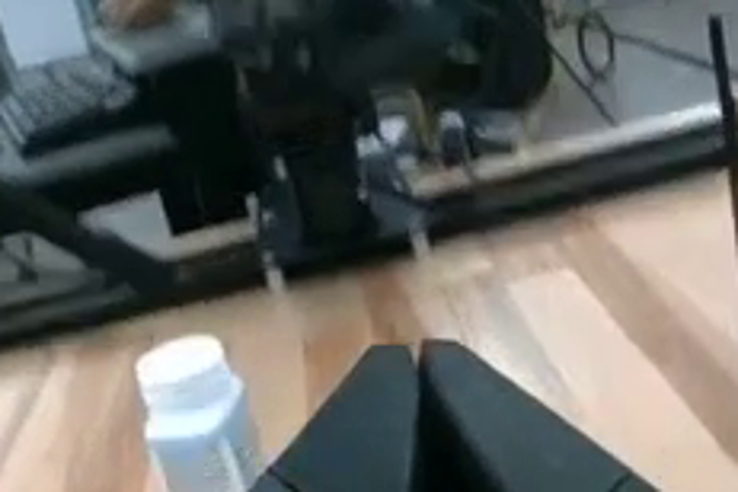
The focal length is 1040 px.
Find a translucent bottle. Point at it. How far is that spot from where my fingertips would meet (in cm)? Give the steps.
Where the fingertips would meet: at (420, 388), depth: about 10.9 cm
Translucent bottle: at (202, 455), depth: about 44.4 cm
Forward = object depth - fingertip depth = 44.4 - 10.9 = 33.5 cm
Right of the fingertips: about -6.1 cm
Down from the fingertips: about 8.6 cm
Total distance = sqrt(forward^2 + right^2 + down^2) = sqrt(33.5^2 + (-6.1)^2 + 8.6^2) = 35.1 cm
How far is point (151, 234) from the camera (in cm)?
115.0
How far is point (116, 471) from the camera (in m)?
0.55
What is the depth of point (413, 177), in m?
0.86
